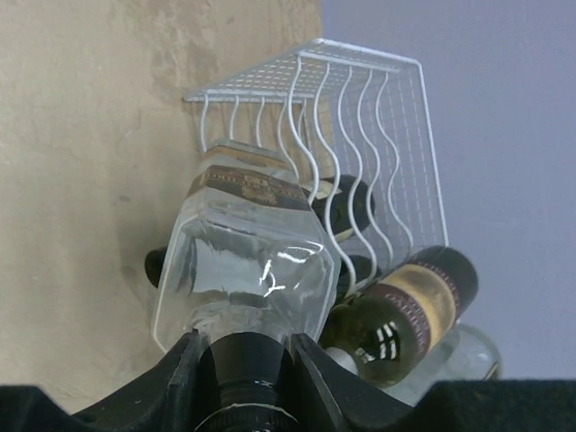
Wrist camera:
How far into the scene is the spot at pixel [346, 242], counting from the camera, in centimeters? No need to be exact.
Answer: 52
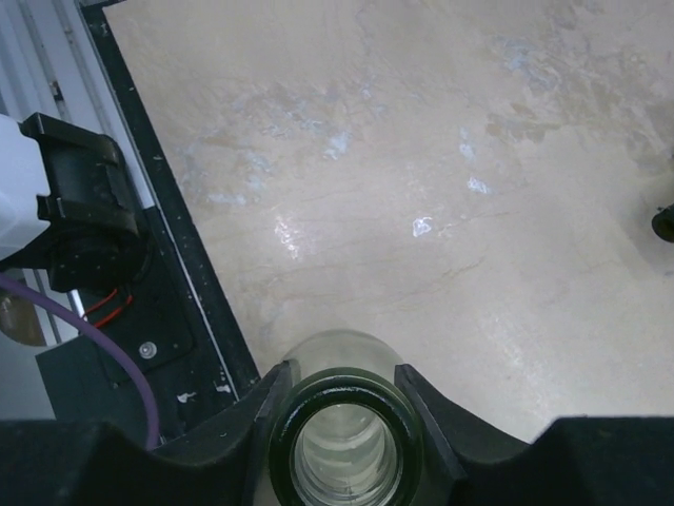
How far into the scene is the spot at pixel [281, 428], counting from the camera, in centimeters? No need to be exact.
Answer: 10
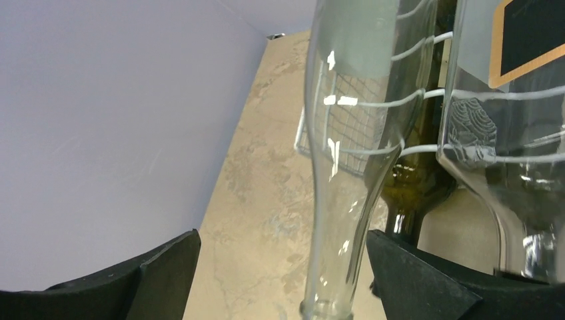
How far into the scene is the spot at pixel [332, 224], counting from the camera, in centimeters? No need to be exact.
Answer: 18
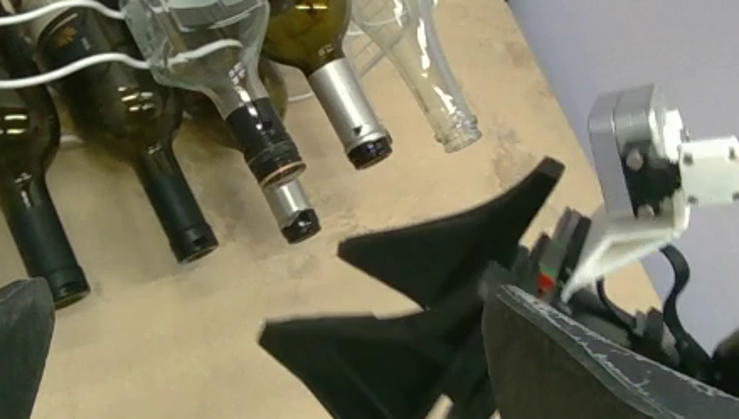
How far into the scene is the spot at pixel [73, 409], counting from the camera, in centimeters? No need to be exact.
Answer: 42
